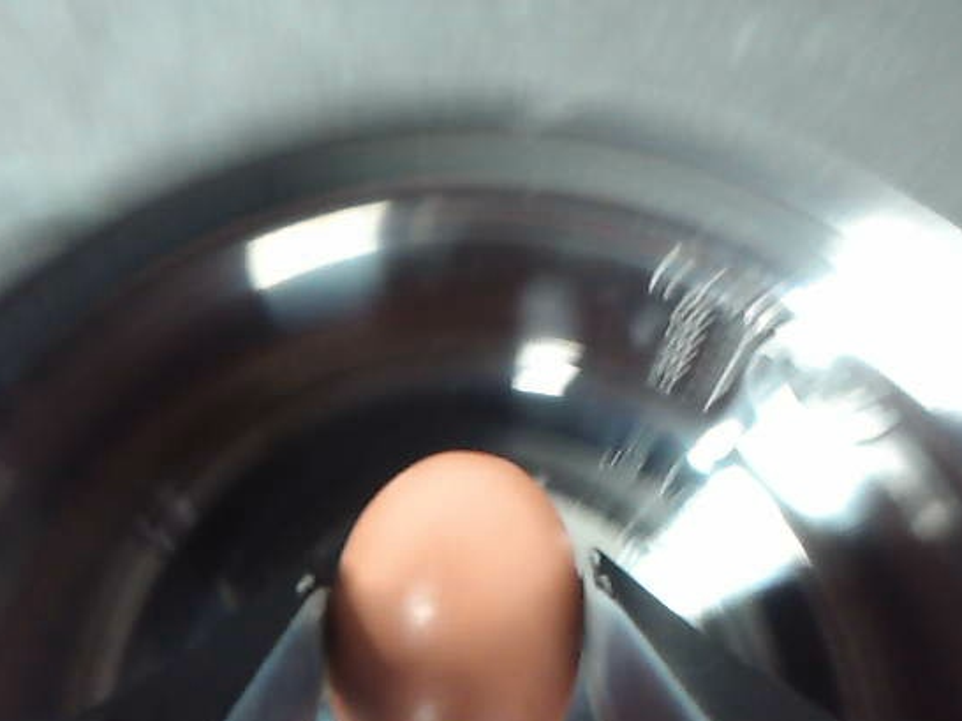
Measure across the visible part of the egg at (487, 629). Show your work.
Actual span ≈ 3.7 cm
Edges: (326, 629), (580, 629)
Span in pixels = 580 − 326 = 254 px
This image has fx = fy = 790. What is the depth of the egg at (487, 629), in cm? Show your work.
Depth = focal length × actual span / span in pixels = 790 × 3.7 / 254 = 11.5 cm
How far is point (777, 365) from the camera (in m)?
0.18
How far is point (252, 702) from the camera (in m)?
0.09
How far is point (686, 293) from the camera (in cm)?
19.1
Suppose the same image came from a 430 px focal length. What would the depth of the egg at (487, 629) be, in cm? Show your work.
Depth = focal length × actual span / span in pixels = 430 × 3.7 / 254 = 6.3 cm
